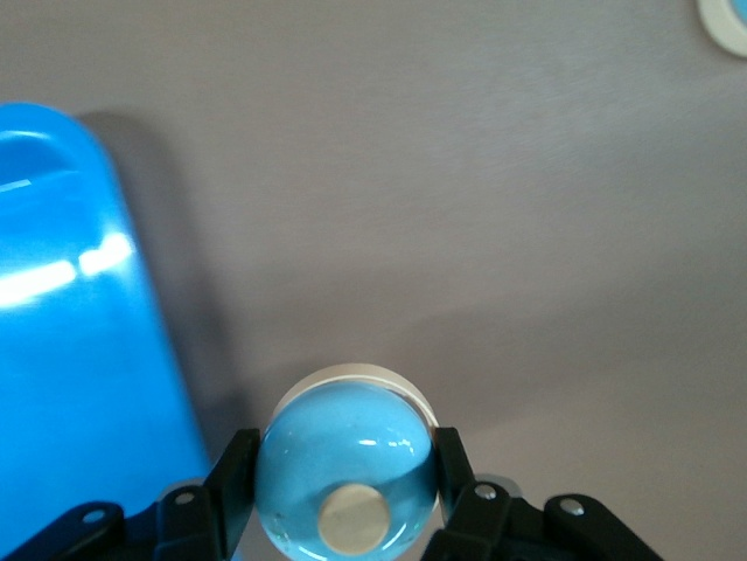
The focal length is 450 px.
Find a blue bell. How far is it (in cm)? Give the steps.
Pixel: (346, 469)
Opposite edges: (257, 462), (438, 462)
Apparent size = 438 - 257 = 181 px
True size ≈ 5.4 cm
Distance = focal length × true size / apparent size = 450 × 5.4 / 181 = 13.4 cm
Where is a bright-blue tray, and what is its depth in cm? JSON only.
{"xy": [70, 293], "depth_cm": 22.1}
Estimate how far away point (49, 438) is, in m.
0.233
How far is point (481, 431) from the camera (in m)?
0.236
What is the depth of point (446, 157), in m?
0.215
